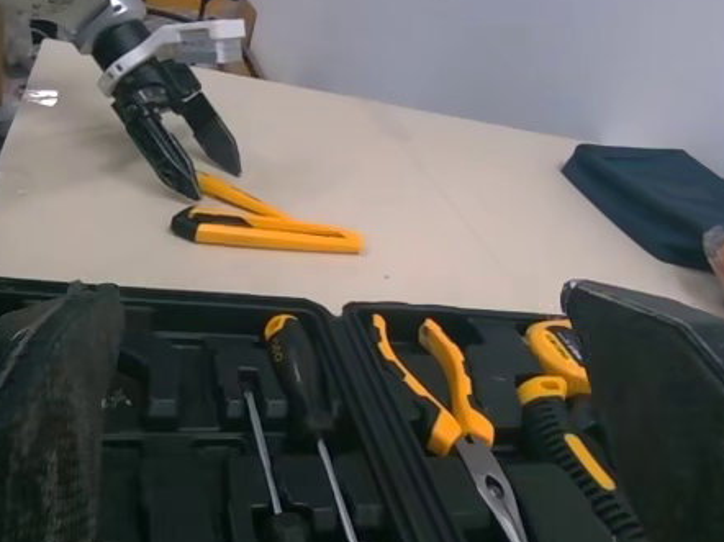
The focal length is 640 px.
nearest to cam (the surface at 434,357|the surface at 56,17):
the surface at 434,357
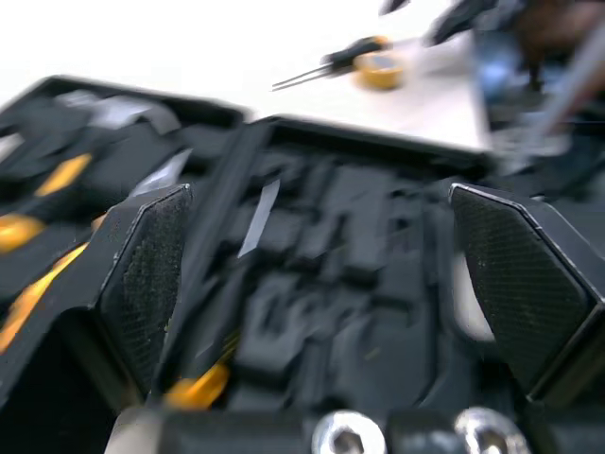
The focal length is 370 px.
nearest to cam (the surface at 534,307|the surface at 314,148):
the surface at 534,307
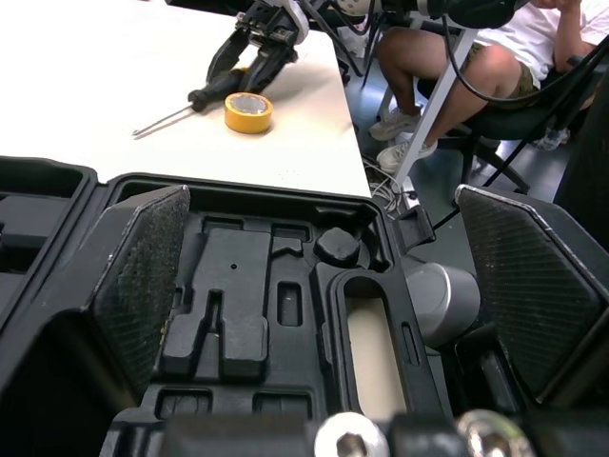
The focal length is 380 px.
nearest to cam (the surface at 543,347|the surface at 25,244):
the surface at 543,347
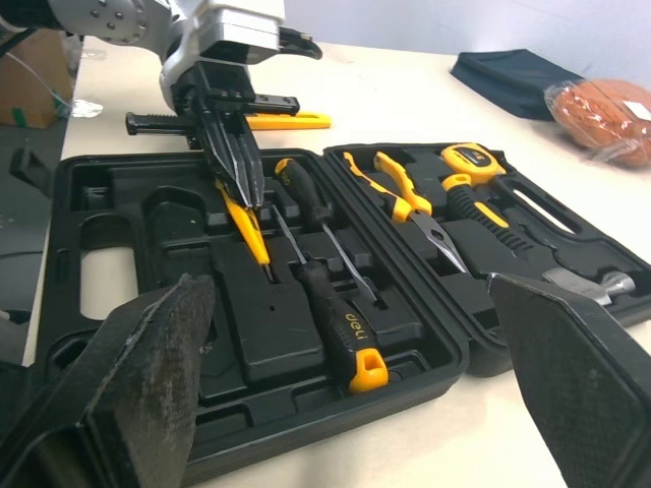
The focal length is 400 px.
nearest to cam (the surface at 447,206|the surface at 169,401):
the surface at 169,401
